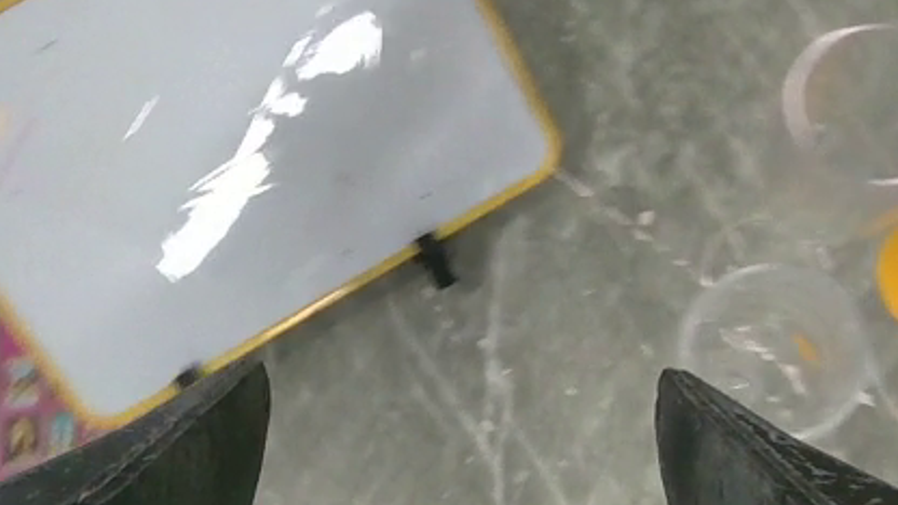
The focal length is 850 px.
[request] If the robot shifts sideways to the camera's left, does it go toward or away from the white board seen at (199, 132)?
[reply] toward
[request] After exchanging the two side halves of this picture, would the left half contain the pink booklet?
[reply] no
